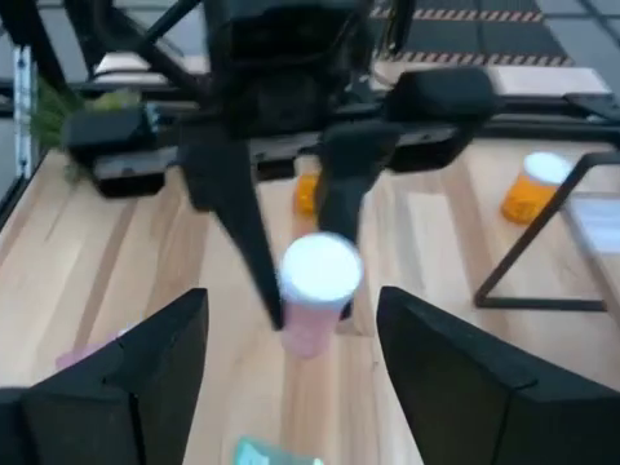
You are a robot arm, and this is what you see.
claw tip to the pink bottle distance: 3 cm
